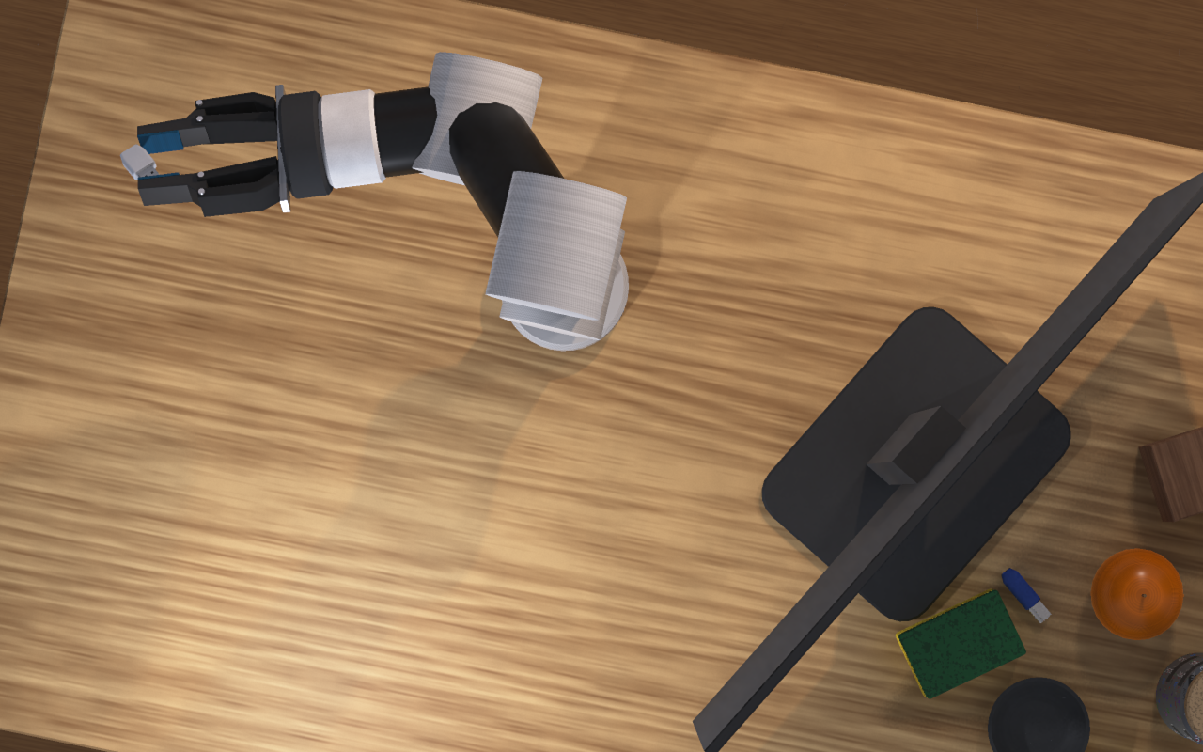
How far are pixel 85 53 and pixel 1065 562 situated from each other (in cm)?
90.3

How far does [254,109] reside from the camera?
2.708m

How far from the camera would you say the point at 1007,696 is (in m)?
3.000

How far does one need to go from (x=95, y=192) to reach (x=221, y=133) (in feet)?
1.168

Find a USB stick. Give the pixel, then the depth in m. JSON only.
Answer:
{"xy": [138, 162], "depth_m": 2.689}

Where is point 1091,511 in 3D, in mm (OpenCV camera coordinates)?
(400, 111, 3021)

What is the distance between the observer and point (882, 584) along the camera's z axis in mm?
3009

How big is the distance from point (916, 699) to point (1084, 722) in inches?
5.36

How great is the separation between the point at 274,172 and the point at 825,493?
596mm

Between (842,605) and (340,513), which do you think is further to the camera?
(340,513)

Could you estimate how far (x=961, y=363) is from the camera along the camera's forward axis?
9.891ft

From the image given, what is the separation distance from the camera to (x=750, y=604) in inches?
118.84

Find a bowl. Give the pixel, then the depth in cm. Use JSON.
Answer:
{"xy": [1038, 718], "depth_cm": 301.1}

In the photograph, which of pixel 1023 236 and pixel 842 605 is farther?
pixel 1023 236

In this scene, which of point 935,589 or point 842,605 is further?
point 935,589

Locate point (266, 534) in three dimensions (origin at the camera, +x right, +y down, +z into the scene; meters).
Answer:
(-0.273, 0.129, 3.021)

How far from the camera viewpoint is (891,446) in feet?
9.521

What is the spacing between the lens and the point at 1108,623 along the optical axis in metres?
2.969

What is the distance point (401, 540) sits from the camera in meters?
3.020
